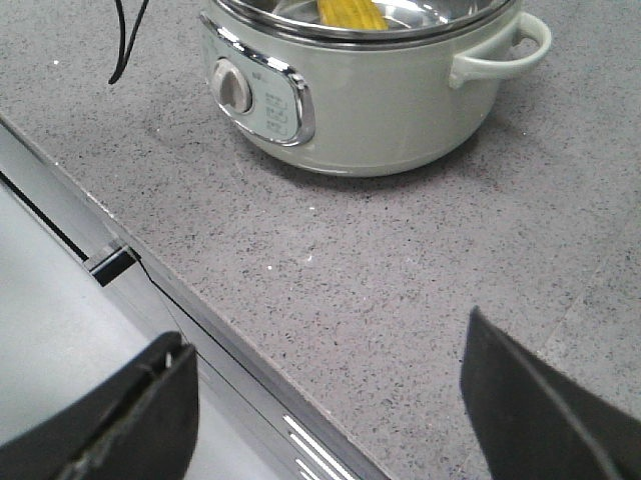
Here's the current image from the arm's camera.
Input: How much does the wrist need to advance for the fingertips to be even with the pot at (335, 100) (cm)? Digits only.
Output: 23.4
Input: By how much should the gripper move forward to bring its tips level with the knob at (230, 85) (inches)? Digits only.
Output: 10.2
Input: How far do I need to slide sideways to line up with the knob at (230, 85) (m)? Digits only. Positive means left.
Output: +0.065
